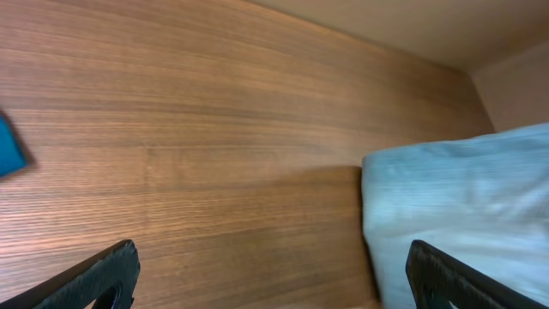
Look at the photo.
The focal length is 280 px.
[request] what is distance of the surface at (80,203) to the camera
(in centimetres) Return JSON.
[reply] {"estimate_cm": 26.3}
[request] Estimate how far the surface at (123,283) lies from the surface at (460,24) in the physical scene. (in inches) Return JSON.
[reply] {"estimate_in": 31.1}
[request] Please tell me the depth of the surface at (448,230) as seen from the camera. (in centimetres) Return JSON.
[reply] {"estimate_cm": 33.5}
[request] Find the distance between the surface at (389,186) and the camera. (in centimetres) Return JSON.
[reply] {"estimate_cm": 38.8}
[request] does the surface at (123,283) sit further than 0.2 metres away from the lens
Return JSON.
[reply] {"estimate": false}
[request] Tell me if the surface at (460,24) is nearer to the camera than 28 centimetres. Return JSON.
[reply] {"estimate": false}
